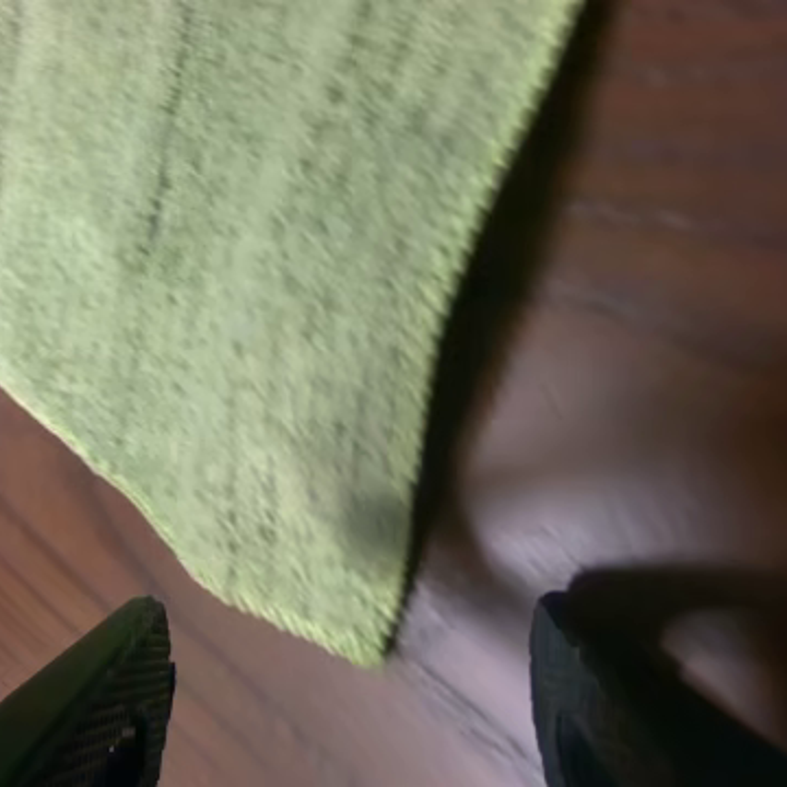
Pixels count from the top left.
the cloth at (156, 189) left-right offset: Left 0.04 metres
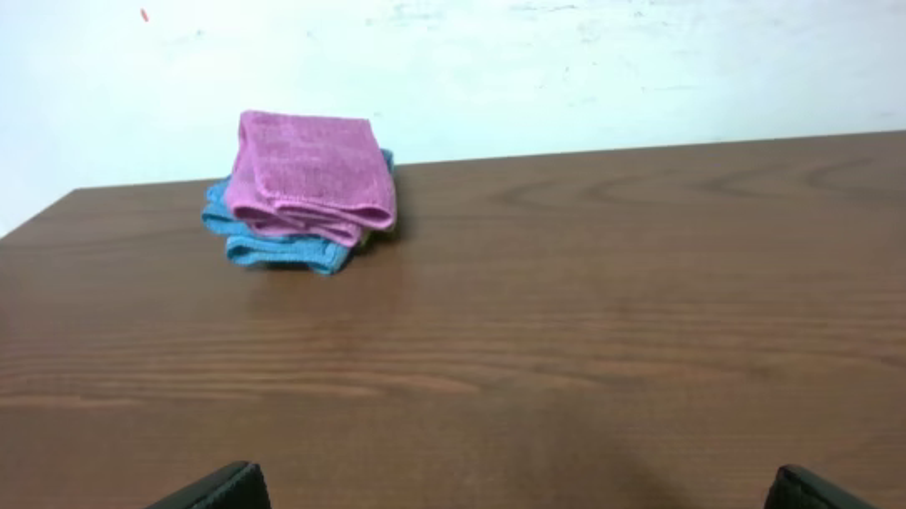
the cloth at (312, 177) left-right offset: Left 0.15 metres
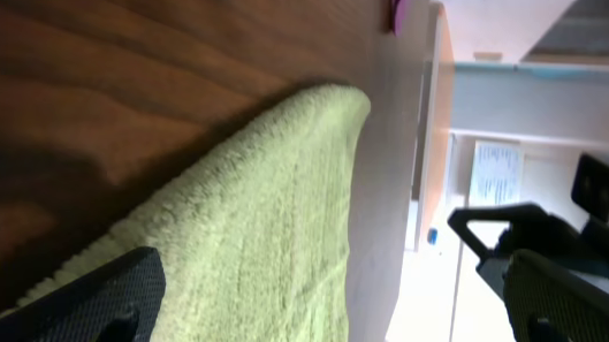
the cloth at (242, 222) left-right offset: Left 0.04 metres
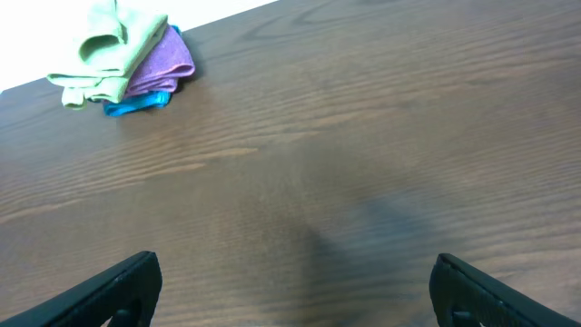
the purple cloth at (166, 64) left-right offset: Left 0.17 metres
